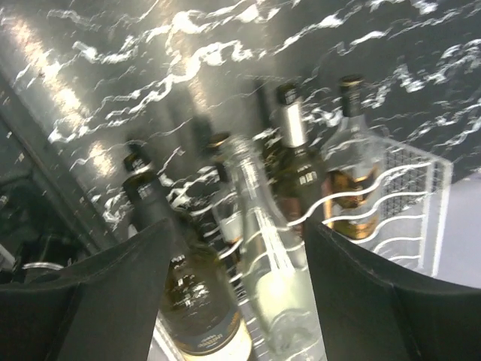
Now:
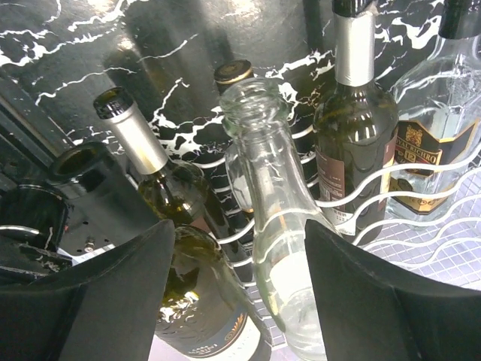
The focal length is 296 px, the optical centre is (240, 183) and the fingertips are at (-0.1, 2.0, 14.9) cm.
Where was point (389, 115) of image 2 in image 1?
[322, 166]
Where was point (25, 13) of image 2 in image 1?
[79, 106]
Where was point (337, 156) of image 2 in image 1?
[293, 195]
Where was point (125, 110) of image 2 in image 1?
[146, 165]
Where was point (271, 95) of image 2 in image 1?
[252, 143]
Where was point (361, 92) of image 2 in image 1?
[301, 150]
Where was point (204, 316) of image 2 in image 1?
[211, 305]
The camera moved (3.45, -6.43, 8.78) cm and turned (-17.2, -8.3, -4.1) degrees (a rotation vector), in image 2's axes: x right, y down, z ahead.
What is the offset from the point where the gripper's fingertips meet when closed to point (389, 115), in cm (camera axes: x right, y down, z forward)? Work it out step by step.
Same point in image 1: (322, 166)
Lens distortion: small
Corrected for the turn = (322, 166) rotated by (17.2, 8.3, 4.1) degrees = (382, 77)
Parallax in y = 77 − 115 = -38 px
Pixels from centre = 77 − 183 = -106 px
Depth = (focal length × move down − pixels from centre × move ahead) ÷ parallax = (296 × (-6.43) − (-106) × 8.78) ÷ (-38) = (-1903.28 − (-930.68)) ÷ (-38) = -972.6 ÷ (-38) = 25.6 cm
Right of the camera ≈ 13.1 cm
Down from the camera ≈ -5.9 cm
Offset = (right, down, depth) − fingertips = (13.1, -5.9, 25.6) − (-0.1, 2.0, 14.9) = (13.2, -7.9, 10.7) cm
Would closing now pinch that exact spot? no
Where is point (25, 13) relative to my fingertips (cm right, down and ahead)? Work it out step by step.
Same point in image 1: (79, 106)
Lens distortion: small
Corrected for the turn = (79, 106) rotated by (17.2, 8.3, 4.1) degrees = (123, -2)
Parallax in x = 123 − 25 = 98 px
Pixels from centre = 123 − 240 = -117 px
Depth = (focal length × move right − pixels from centre × move ahead) ÷ parallax = (296 × 3.45 − (-117) × 8.78) ÷ 98 = (1021.2 − (-1027.26)) ÷ 98 = 2048.46 ÷ 98 = 20.9 cm
Right of the camera ≈ -15.4 cm
Down from the camera ≈ -12.2 cm
Offset = (right, down, depth) − fingertips = (-15.4, -12.2, 20.9) − (-0.1, 2.0, 14.9) = (-15.3, -14.2, 6.0) cm
Would closing now pinch that exact spot? no
